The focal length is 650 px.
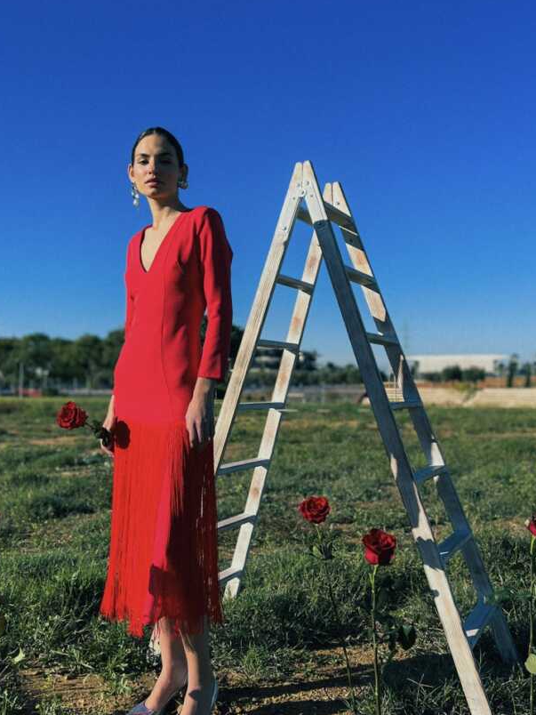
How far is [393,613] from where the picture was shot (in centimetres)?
341

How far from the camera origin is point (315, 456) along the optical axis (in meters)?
10.2

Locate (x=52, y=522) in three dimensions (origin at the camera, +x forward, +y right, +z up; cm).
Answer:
(580, -196, -150)

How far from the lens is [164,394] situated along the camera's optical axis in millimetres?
2235

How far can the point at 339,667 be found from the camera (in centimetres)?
290

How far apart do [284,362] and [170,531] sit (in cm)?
162

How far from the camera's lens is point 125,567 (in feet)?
7.74

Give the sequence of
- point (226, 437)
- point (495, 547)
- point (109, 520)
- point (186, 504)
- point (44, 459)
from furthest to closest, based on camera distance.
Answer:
point (44, 459) > point (109, 520) > point (495, 547) > point (226, 437) > point (186, 504)

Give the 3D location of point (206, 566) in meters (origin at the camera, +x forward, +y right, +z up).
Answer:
(2.28, -0.22, -0.74)

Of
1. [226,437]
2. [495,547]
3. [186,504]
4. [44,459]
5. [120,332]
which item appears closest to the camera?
[186,504]

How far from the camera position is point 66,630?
304 cm

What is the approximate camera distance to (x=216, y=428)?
302 centimetres

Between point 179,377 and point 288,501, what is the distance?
14.9 feet

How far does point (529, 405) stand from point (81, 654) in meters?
31.7

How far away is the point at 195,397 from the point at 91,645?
58.7 inches

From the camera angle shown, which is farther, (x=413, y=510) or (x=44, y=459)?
(x=44, y=459)

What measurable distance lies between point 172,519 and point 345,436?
11657 mm

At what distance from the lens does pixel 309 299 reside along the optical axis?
11.5 feet

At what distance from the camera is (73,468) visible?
30.4ft

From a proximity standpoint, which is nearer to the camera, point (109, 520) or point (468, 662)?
point (468, 662)

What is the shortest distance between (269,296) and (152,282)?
800 mm

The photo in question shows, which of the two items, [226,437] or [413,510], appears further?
[226,437]

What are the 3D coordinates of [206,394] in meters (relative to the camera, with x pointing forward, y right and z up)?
(2.16, -0.21, -0.12)
